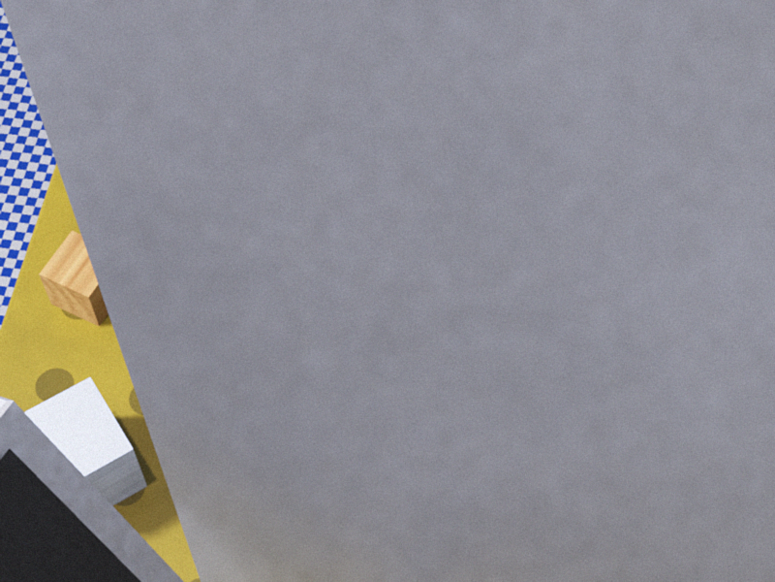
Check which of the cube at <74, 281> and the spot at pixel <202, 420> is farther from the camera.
the cube at <74, 281>
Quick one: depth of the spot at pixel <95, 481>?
18.9 inches
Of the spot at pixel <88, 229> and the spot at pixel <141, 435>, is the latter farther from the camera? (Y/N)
Y
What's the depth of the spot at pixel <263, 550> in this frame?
16.6 inches
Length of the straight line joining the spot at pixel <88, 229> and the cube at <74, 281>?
10.5 inches
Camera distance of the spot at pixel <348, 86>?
8.6 inches
